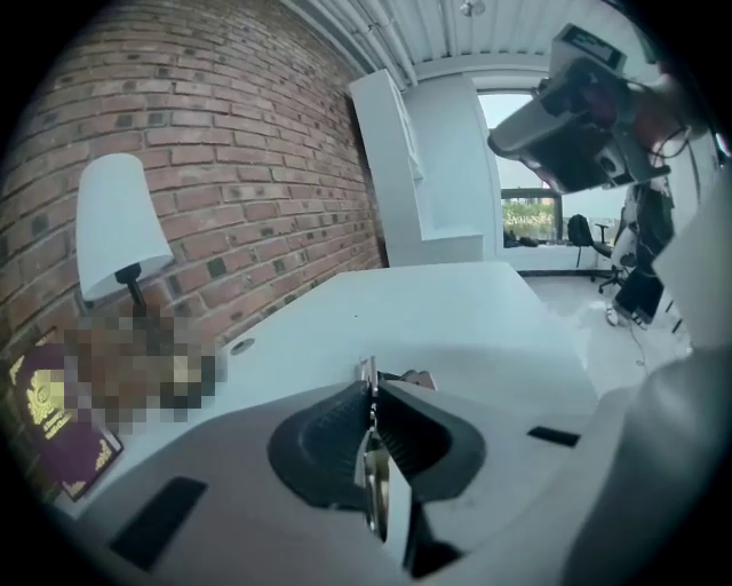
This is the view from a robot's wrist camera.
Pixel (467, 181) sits 156.7 cm from the camera.
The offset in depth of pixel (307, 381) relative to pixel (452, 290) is -14.2 cm.
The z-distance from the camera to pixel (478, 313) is 25.1 cm.
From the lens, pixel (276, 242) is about 48.4 cm away.
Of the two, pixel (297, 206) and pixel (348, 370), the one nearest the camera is pixel (348, 370).
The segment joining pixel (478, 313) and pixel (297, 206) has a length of 62.9 cm.
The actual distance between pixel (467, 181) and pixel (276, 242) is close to 209.5 cm.
